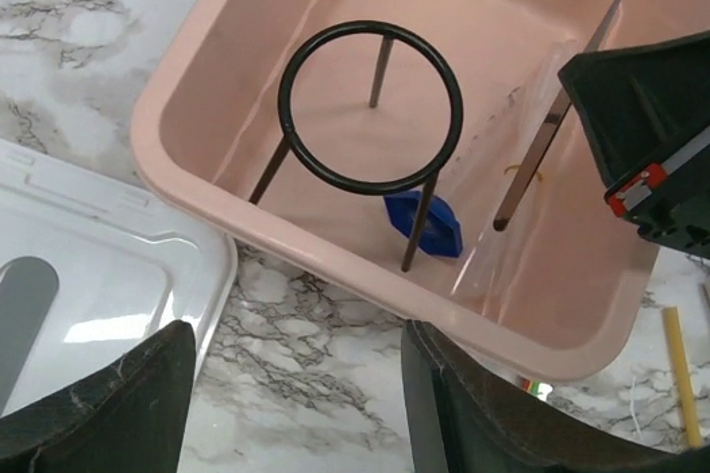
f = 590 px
<question>How far to the left or right of where the gripper is pointing is the lid at 19,262?</question>
<answer>Left 0.171 meters.</answer>
<question>If the gripper moves 0.06 meters in the direction it points, is it still short of the lid at 19,262, or not? Yes or no?</question>
<answer>Yes.</answer>
